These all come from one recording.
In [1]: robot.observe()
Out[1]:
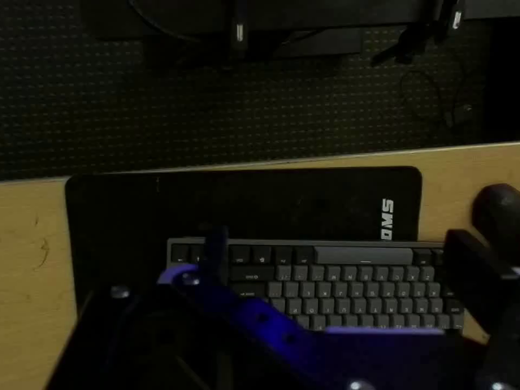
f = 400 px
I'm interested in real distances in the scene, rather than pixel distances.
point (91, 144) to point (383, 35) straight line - 89 centimeters.
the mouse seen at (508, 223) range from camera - 46 centimeters.
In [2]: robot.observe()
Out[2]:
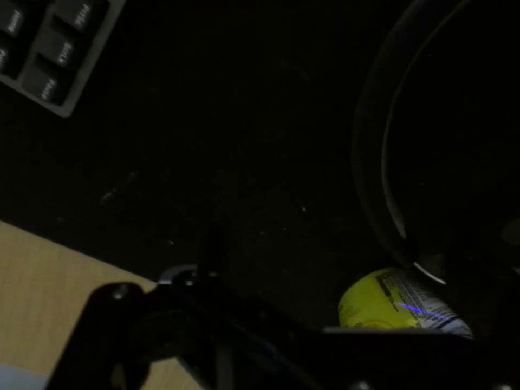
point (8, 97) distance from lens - 23 centimeters.
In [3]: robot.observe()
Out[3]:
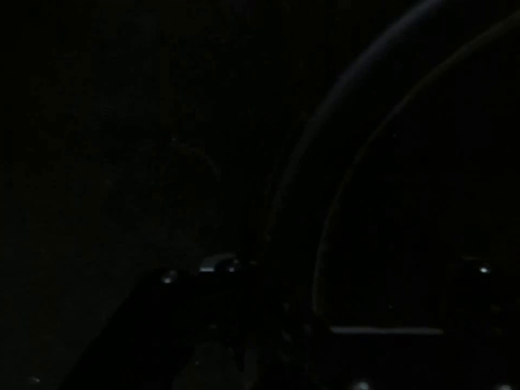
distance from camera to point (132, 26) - 14 centimeters.
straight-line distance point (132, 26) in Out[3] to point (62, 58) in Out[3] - 3 centimeters.
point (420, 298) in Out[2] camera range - 27 centimeters.
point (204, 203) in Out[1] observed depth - 44 centimeters.
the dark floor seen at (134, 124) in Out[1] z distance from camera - 112 centimeters.
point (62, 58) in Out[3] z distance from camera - 14 centimeters.
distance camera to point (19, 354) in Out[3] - 19 centimeters.
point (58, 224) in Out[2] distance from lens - 27 centimeters.
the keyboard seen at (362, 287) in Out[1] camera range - 47 centimeters.
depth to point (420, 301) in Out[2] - 27 centimeters.
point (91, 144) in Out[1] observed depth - 112 centimeters.
